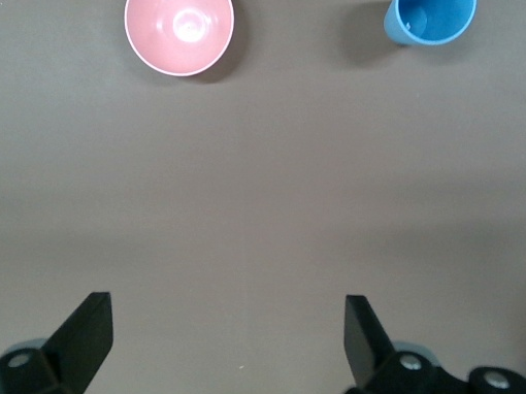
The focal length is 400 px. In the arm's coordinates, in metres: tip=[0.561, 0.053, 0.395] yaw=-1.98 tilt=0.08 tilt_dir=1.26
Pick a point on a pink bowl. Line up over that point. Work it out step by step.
Pink bowl: at (178, 7)
Where the gripper would land: (269, 166)
Gap right in the picture ≈ -0.116 m
Gap up in the picture ≈ 0.212 m
Picture right, in the arm's axes = (cos(yaw), sin(yaw)) = (cos(-1.98), sin(-1.98)) = (-0.398, -0.917)
Picture up, in the arm's axes = (-sin(yaw), cos(yaw)) = (0.917, -0.398)
Move = gap right * picture right + gap up * picture up = -0.116 * (-0.398, -0.917) + 0.212 * (0.917, -0.398) = (0.241, 0.022) m
Target = tip + move = (0.561, 0.053) + (0.241, 0.022) = (0.802, 0.075) m
Length of the move = sqrt(0.241^2 + 0.022^2) = 0.242 m
Lined up before moving (within 0.02 m)? 0.242 >= 0.02, so no
